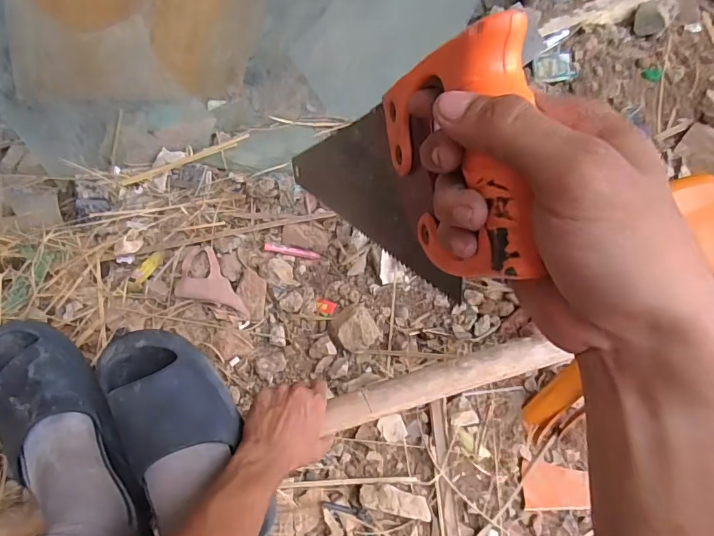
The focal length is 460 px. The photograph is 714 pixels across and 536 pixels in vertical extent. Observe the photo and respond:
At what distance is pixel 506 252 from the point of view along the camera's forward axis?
20.4 cm

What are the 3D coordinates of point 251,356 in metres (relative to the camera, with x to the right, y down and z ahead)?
(-0.168, 0.139, 0.707)

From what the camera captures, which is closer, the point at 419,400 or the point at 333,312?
the point at 419,400

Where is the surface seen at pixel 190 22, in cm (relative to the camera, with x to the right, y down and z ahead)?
(-27.9, -40.7, 75.4)

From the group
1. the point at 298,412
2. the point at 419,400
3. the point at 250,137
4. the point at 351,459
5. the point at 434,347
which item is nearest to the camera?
the point at 298,412

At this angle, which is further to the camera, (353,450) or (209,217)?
(209,217)

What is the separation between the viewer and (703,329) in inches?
6.86

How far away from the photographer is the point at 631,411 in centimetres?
20.2

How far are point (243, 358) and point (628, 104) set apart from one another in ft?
3.107

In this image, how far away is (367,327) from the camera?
0.722 meters

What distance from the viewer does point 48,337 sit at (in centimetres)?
49.5

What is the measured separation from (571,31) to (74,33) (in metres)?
0.990

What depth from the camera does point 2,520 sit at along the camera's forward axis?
0.472 meters

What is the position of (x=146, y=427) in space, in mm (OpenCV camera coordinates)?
(-222, 168, 458)

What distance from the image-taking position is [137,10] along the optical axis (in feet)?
2.239

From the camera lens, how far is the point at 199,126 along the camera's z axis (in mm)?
835

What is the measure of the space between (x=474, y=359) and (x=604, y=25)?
905mm

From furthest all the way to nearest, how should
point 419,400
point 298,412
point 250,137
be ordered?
point 250,137, point 419,400, point 298,412

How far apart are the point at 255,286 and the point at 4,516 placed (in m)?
0.437

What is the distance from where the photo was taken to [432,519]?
65.5 centimetres

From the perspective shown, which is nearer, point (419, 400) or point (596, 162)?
point (596, 162)

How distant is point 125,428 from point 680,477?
46.9cm

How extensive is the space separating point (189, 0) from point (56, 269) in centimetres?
48.1
